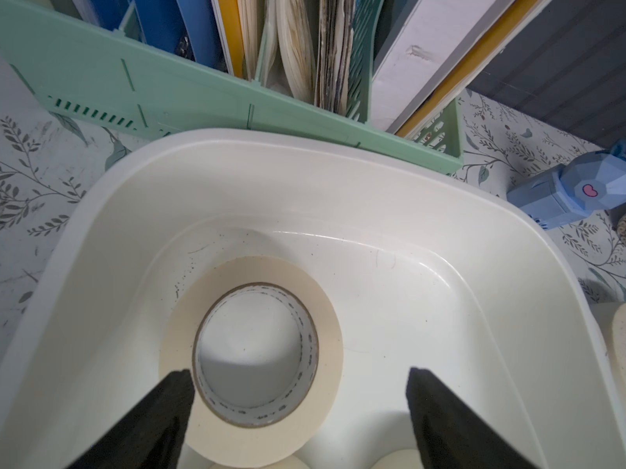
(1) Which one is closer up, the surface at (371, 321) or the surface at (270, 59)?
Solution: Closer: the surface at (270, 59)
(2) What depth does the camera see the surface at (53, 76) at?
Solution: It's roughly 0.170 metres from the lens.
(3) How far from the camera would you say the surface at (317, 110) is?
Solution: 0.176 metres from the camera.
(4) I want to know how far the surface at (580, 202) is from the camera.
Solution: About 0.296 metres.
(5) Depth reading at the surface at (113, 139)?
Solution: About 0.213 metres.
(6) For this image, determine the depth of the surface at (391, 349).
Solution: The surface at (391, 349) sits about 0.238 metres away.
